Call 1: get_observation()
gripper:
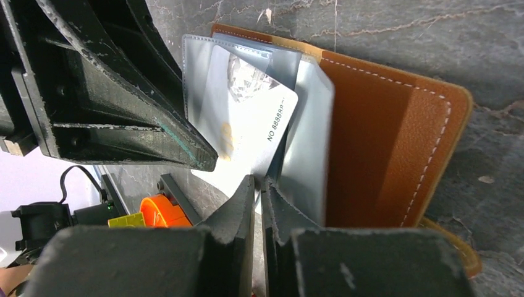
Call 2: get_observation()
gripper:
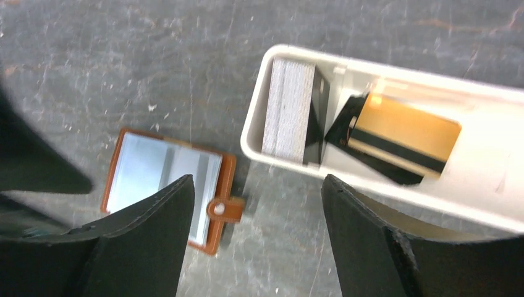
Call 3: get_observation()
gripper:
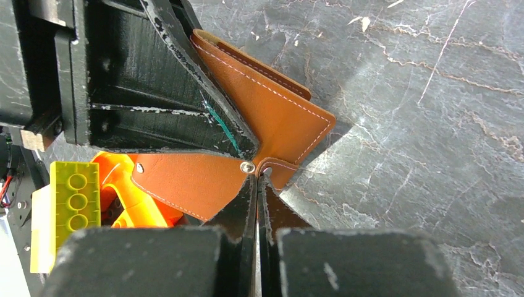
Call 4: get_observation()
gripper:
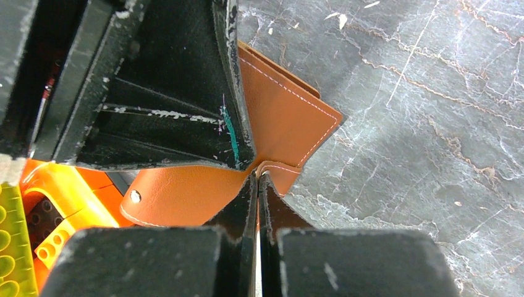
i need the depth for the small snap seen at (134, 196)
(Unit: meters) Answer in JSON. {"estimate_m": 0.139}
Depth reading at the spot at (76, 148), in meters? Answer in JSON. {"estimate_m": 0.072}
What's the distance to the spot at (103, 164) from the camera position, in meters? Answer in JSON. {"estimate_m": 0.082}
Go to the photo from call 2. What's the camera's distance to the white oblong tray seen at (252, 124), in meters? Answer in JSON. {"estimate_m": 0.228}
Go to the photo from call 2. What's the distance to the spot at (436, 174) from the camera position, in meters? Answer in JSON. {"estimate_m": 0.238}
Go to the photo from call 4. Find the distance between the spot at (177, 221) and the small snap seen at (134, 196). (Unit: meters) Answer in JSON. {"estimate_m": 0.027}
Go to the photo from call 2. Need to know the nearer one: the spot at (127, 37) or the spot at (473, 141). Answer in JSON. {"estimate": "spot at (473, 141)"}
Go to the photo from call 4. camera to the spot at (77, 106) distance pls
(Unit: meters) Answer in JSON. {"estimate_m": 0.065}
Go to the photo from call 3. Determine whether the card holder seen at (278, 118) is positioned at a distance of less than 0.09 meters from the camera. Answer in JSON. {"estimate": false}
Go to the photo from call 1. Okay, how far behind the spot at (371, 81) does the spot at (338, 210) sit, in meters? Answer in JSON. {"estimate_m": 0.020}
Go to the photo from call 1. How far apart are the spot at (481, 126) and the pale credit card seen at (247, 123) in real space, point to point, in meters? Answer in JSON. {"estimate_m": 0.095}
